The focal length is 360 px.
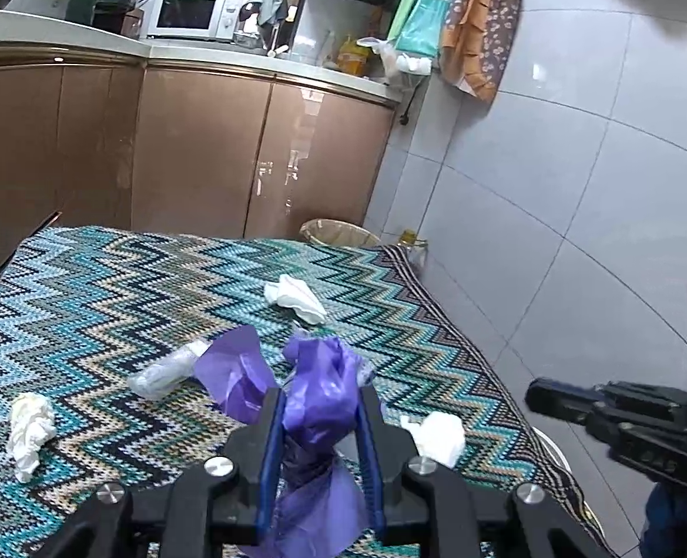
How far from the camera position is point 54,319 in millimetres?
276

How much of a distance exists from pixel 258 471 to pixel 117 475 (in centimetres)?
19.1

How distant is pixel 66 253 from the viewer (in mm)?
355

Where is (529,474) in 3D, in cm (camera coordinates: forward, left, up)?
(27.7, -18.4, -18.3)

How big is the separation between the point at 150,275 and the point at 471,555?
0.427 meters

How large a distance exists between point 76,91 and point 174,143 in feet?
1.938

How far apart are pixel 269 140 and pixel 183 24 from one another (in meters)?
0.855

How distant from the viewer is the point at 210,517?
5.9 cm

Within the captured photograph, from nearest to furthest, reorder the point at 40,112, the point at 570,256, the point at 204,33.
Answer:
the point at 40,112, the point at 570,256, the point at 204,33

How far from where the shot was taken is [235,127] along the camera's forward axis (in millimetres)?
1125

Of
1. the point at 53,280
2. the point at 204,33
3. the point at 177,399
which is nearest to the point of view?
the point at 177,399

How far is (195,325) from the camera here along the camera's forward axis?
0.343m

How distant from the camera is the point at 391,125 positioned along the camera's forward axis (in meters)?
1.256

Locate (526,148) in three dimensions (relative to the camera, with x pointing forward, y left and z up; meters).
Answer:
(0.822, -0.484, 0.348)

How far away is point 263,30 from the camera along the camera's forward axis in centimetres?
130.5

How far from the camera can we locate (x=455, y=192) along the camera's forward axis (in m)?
1.117

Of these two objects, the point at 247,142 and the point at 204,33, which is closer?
the point at 247,142

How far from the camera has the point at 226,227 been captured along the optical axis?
1.306 metres

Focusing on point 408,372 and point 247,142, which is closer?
point 408,372

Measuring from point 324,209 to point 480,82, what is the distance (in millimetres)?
745

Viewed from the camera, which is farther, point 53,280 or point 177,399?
point 53,280

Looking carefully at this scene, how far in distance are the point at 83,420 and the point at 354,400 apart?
232mm

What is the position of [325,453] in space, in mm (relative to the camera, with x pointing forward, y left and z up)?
(112, 5, -59)
